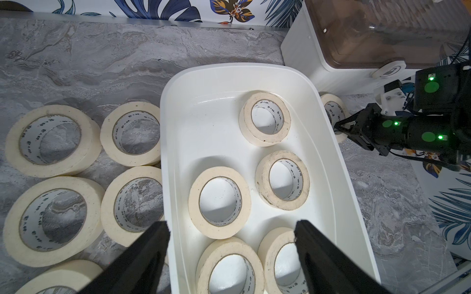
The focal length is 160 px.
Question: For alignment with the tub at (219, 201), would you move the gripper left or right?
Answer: I'd say left.

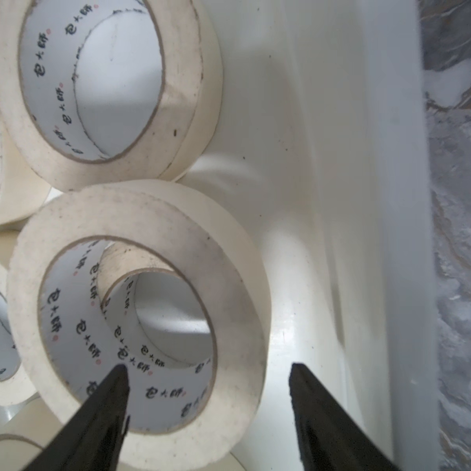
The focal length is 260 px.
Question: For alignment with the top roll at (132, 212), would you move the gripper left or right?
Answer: I'd say left.

